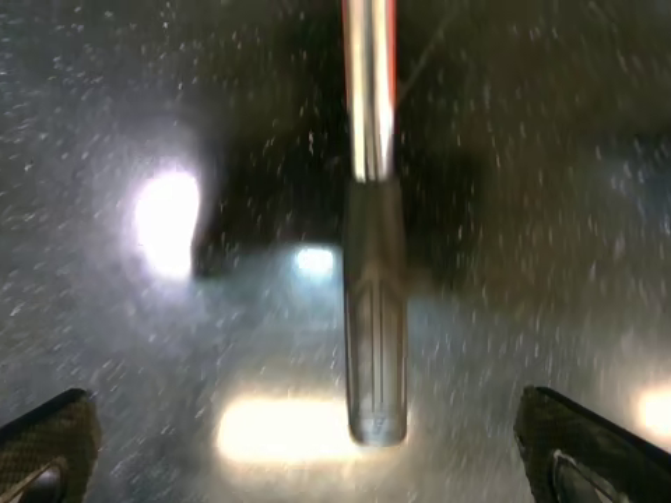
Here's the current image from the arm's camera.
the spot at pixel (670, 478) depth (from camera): 63 mm.
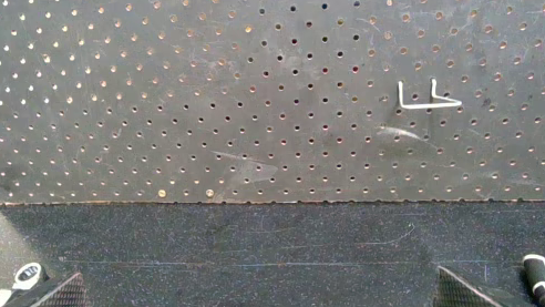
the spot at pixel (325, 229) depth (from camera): 331 mm.
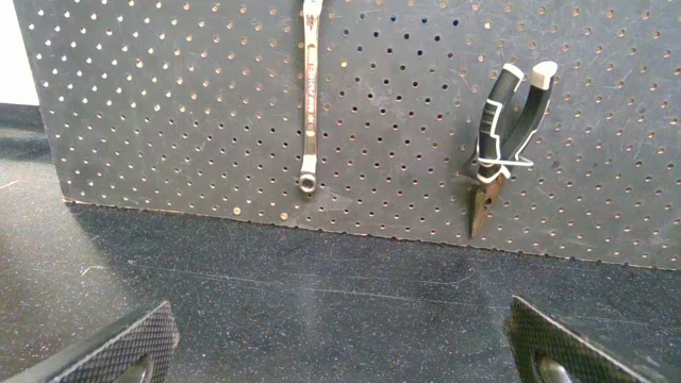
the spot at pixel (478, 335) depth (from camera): 266 mm.
